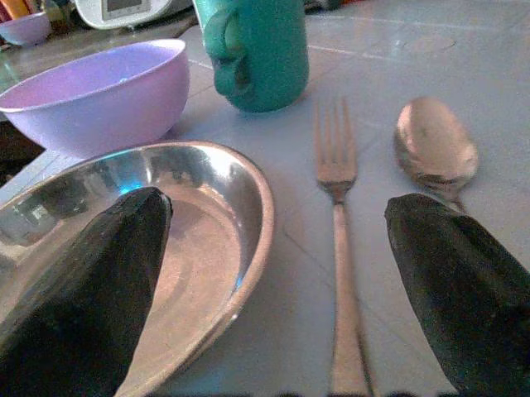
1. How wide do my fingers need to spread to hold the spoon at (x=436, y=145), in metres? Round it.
0.05 metres
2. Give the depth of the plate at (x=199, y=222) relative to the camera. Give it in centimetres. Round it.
17 centimetres
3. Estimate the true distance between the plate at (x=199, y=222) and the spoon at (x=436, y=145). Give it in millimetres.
127 millimetres
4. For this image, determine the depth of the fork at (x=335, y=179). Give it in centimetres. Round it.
18 centimetres
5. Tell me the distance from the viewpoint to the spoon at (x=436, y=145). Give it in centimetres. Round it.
17 centimetres
